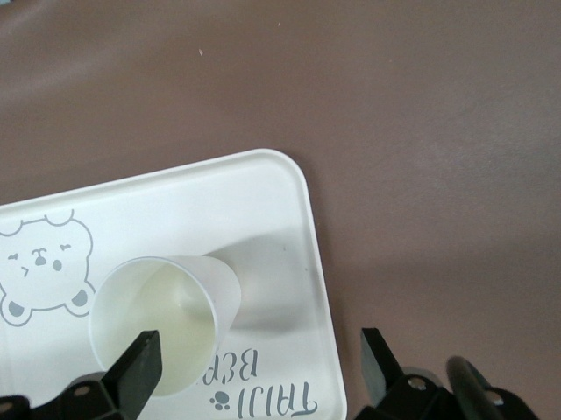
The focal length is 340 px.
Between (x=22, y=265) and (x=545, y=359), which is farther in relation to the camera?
(x=22, y=265)

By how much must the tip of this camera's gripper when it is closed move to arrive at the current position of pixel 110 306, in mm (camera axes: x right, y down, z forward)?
(-88, -5, 31)

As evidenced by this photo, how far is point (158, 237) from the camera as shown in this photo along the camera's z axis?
27.1 centimetres

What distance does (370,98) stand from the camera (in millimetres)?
248

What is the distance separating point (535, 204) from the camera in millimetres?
230

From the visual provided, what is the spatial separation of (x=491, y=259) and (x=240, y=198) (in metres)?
0.18

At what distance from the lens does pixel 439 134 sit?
24.0 cm

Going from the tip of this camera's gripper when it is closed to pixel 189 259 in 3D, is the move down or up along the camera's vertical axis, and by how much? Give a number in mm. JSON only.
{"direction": "up", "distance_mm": 29}

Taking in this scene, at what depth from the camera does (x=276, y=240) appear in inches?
10.04

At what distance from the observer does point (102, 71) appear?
0.28 m

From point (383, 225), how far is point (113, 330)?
18.8 cm

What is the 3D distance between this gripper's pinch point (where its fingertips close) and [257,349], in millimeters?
105

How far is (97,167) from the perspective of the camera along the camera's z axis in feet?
0.92

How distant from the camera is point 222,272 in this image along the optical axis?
231 mm

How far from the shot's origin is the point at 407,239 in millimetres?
243

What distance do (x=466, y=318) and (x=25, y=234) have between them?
360 millimetres

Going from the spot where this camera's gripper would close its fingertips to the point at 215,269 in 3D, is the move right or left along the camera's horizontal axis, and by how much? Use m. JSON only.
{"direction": "left", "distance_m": 0.034}

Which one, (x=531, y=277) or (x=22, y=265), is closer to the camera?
(x=531, y=277)

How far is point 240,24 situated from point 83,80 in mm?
141

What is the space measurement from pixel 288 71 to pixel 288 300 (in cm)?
17.3

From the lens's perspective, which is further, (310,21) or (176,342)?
(310,21)

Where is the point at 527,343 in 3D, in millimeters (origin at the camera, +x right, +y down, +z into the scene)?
(168, 91, 231)

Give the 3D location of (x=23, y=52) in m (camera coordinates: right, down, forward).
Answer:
(-0.226, -0.138, 0.293)

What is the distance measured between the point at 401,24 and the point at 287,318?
23.1 cm

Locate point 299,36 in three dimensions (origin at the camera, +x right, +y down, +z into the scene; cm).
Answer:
(1.3, -13.3, 25.6)
